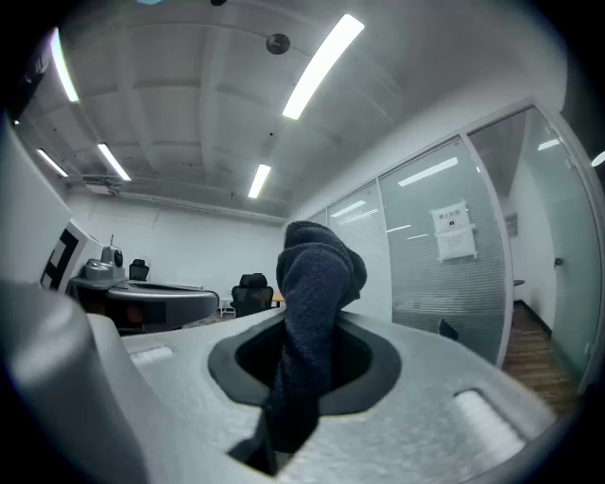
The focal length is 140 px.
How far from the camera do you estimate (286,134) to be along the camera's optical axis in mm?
2710

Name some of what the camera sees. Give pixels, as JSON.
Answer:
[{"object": "cloth", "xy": [308, 321]}]

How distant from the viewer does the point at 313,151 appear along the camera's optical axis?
3.127 meters

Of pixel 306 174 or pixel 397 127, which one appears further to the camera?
pixel 306 174

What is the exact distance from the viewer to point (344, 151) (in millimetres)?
2621

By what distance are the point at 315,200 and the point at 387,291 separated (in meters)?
2.516

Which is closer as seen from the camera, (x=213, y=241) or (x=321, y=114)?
(x=321, y=114)

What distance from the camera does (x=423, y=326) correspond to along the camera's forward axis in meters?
1.068

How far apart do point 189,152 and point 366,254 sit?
4.823 metres

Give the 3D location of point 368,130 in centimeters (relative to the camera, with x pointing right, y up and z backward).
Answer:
(113.8, 188.8, -206.6)

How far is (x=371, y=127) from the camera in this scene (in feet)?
6.592

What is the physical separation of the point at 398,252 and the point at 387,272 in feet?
0.905

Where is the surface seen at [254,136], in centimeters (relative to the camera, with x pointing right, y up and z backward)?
(-110.0, 226.5, -273.3)

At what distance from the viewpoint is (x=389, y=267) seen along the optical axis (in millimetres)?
1545

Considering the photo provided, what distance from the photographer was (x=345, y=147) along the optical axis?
2596 millimetres

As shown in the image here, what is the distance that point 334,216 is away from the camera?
2677mm

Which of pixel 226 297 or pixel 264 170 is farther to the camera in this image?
pixel 226 297

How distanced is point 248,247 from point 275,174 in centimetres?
247.5
